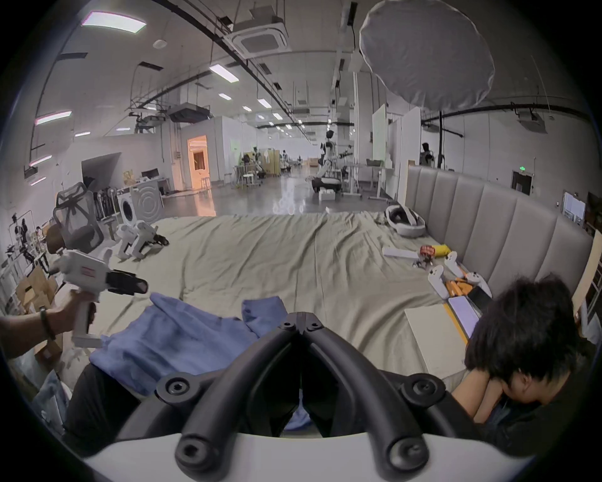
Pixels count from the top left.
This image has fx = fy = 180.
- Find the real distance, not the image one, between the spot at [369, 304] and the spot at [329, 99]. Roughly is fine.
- 8.5 metres
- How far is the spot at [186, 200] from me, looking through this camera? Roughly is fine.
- 4.7 metres
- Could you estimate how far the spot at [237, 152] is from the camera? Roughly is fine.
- 6.8 metres
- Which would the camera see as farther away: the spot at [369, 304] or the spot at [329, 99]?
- The spot at [329, 99]
